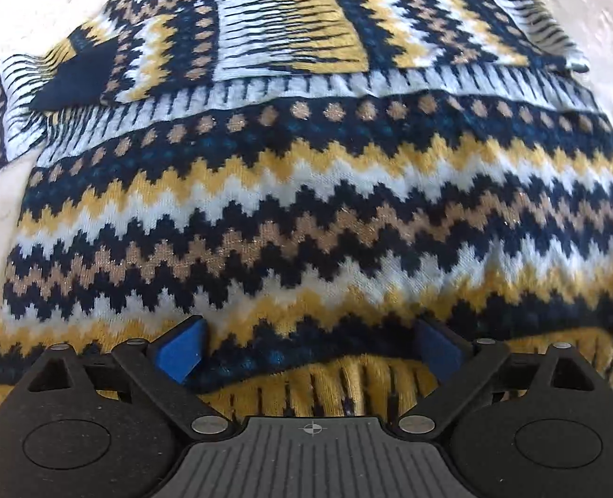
[request] What distance separates pixel (474, 219) from pixel (399, 425)? In centimetres, please.
[reply] ~10.4 centimetres
[request] Give me the range from the camera to pixel (271, 111). In centimetres, please.
[reply] ~16.4 centimetres
[request] Pixel (271, 111) from pixel (51, 212), distance? In centimetres, please.
[reply] ~13.1 centimetres
[request] How far from the camera would you say pixel (51, 212) is? In centimetres, please.
[reply] ~15.0 centimetres
[request] nearer the camera? pixel (399, 425) or pixel (73, 315)
[reply] pixel (399, 425)
[request] Please report the distance between the lens and pixel (474, 219). In centimetres, please.
[reply] ~13.6 centimetres
[request] Pixel (73, 315) is how far from pixel (148, 69)? In centimetres, please.
[reply] ~15.3 centimetres
[request] Which one is farther, camera-wise: pixel (174, 304) or pixel (148, 69)?
[reply] pixel (148, 69)
